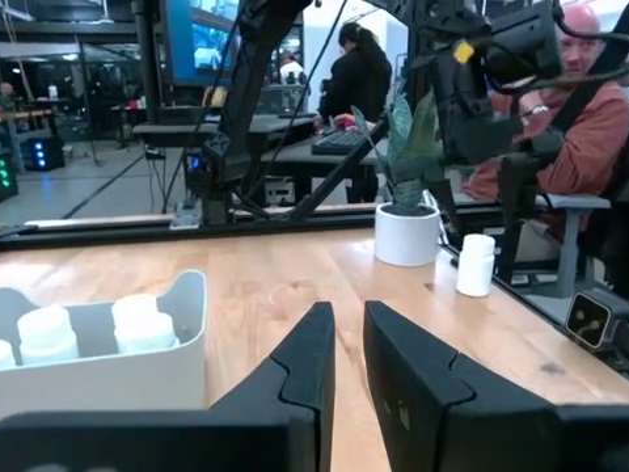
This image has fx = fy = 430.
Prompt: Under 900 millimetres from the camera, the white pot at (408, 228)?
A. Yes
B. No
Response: A

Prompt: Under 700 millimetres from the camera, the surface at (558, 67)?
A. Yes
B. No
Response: A

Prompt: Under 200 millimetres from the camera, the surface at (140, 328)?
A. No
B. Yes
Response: A

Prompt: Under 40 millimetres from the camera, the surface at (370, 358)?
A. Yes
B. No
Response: B

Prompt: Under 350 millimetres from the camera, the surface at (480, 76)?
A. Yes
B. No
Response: B

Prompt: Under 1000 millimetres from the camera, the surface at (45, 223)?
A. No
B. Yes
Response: B

